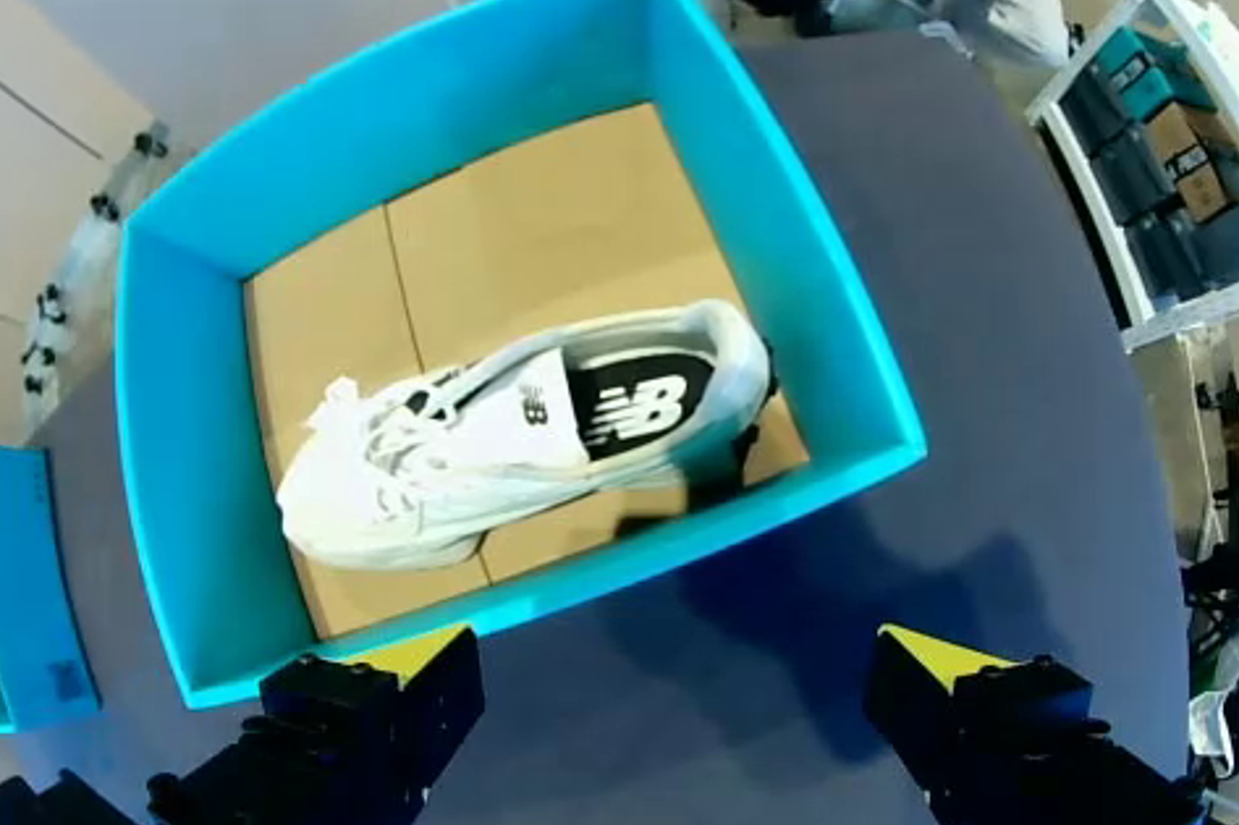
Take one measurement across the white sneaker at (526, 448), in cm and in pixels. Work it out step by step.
Actual span ≈ 7.3 cm
Edge pixels: (504, 349), (541, 510)
Span in the image = √((541 − 504)² + (510 − 349)²) = 165 px
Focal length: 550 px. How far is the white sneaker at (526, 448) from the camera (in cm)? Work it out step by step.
Distance from the camera = focal length × actual span ÷ span in the image = 550 × 7.3 ÷ 165 = 24.3 cm
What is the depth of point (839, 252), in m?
0.204
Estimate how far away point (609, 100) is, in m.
0.339
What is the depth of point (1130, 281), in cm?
108.5
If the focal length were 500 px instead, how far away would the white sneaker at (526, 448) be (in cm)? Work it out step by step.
Distance from the camera = focal length × actual span ÷ span in the image = 500 × 7.3 ÷ 165 = 22.1 cm
